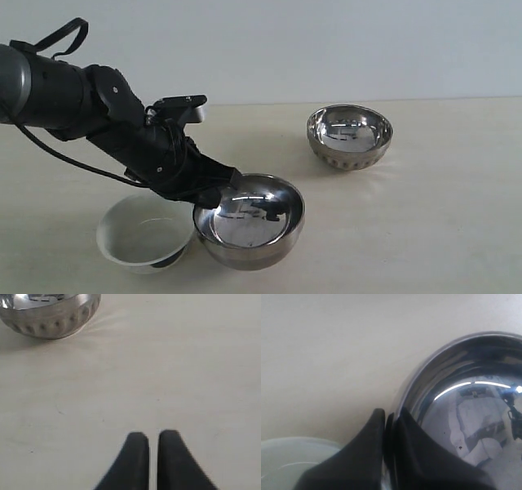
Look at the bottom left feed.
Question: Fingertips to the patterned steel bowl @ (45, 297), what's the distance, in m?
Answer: Estimated at 0.424 m.

